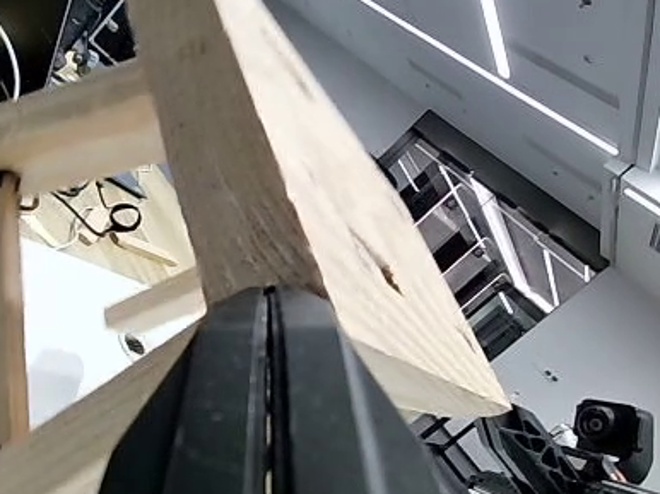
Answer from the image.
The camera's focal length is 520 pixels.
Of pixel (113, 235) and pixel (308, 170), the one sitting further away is pixel (113, 235).
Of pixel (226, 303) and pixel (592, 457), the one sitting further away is pixel (592, 457).
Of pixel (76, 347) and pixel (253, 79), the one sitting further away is pixel (76, 347).
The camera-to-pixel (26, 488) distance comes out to 11.6 cm.
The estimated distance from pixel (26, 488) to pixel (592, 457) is 30.6 cm.
